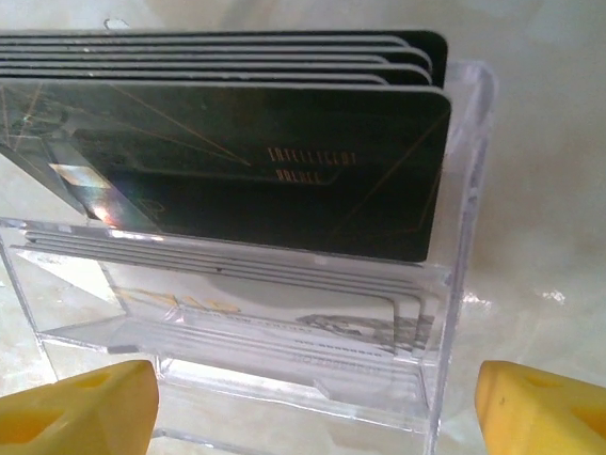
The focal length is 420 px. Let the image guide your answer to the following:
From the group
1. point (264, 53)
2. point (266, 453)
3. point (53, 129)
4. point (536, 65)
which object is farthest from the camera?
point (266, 453)

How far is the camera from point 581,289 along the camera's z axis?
0.118 metres

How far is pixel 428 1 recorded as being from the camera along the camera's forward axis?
0.358 feet

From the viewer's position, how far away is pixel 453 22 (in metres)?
0.109

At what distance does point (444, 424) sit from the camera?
142 mm

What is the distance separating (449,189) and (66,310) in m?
0.159

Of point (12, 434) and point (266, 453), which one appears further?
point (266, 453)

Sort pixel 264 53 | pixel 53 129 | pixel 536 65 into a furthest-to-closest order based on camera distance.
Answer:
1. pixel 536 65
2. pixel 53 129
3. pixel 264 53

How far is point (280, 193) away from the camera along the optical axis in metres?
0.079

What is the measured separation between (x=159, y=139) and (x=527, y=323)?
0.377 ft

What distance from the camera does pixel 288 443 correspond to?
0.535 ft

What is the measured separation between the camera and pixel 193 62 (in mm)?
59

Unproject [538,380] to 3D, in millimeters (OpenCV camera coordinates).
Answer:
(45, 29, 78)

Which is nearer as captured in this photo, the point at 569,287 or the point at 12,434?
the point at 12,434

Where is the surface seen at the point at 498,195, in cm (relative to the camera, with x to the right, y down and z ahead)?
(5.6, -0.9, 11.7)

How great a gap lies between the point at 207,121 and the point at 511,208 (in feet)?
0.299

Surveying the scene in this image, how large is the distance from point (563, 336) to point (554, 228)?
3.4 centimetres

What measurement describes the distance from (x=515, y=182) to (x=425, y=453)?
97mm

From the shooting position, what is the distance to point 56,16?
5.56 inches

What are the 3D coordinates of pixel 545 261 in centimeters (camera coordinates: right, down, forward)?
(7.0, 1.0, 11.8)

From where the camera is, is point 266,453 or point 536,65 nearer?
point 536,65

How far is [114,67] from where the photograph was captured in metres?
0.062

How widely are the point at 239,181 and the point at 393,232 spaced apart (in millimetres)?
32
